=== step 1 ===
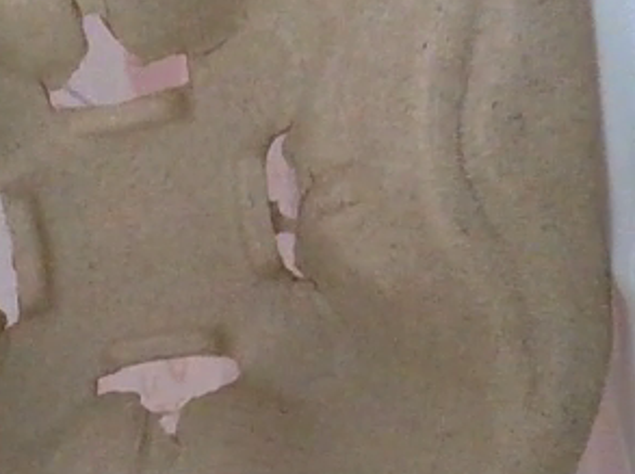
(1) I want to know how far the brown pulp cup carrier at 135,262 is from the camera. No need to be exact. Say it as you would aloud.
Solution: four inches
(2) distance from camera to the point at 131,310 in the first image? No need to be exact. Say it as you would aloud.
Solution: four inches
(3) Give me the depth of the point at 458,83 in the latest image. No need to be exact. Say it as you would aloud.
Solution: three inches
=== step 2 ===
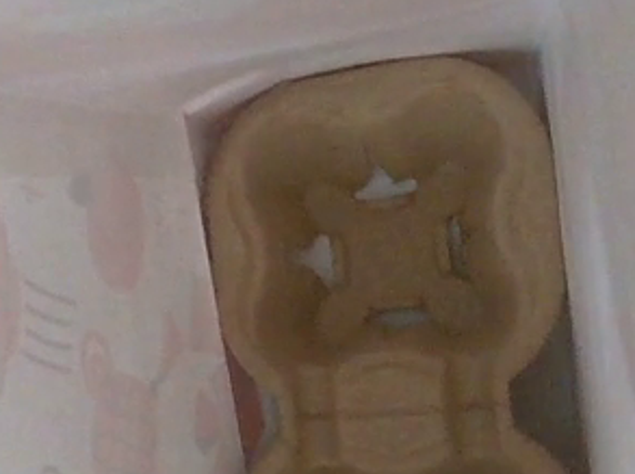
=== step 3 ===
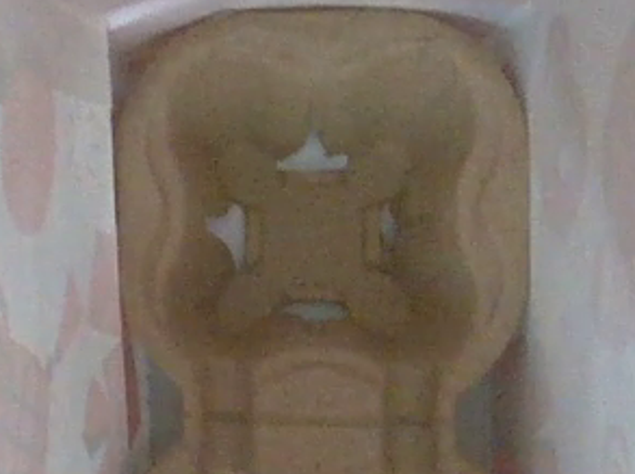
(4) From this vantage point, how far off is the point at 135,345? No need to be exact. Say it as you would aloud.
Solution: nine inches
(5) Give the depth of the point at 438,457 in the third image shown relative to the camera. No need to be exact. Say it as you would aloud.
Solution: eight inches
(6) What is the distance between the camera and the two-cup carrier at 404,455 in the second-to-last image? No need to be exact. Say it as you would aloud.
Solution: ten inches
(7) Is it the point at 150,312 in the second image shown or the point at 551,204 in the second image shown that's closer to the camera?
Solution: the point at 150,312 in the second image shown
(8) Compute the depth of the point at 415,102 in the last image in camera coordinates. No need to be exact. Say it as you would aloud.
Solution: nine inches
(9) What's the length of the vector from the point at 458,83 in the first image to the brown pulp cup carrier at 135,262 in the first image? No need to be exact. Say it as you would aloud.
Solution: two inches
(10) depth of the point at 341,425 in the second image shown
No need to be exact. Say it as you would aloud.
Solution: ten inches
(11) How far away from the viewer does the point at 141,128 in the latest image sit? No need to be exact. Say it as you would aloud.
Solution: nine inches
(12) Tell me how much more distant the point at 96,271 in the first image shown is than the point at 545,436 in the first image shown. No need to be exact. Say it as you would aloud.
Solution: one inch
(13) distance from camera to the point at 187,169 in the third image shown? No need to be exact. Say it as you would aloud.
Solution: nine inches
